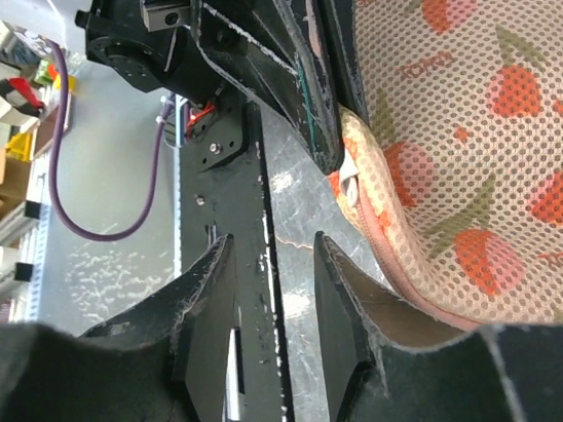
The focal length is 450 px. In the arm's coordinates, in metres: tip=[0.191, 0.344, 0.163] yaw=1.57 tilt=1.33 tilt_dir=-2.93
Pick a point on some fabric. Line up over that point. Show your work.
Fabric: pixel (533, 211)
Going straight down, the gripper lands at: (450, 295)
Error right in the picture ≈ 0.068 m
Error up in the picture ≈ 0.012 m
Picture right, in the arm's axes = (cos(yaw), sin(yaw)) = (cos(1.57), sin(1.57)) = (0.001, 1.000)
Picture up, in the arm's axes = (-sin(yaw), cos(yaw)) = (-1.000, 0.001)
Move = error right * picture right + error up * picture up = 0.068 * (0.001, 1.000) + 0.012 * (-1.000, 0.001) = (-0.012, 0.068) m
Target = tip + move = (0.191, 0.344) + (-0.012, 0.068) = (0.179, 0.412) m
Length of the move = sqrt((-0.012)^2 + 0.068^2) = 0.069 m
Already lined up (within 0.02 m)? 0.069 >= 0.02, so no
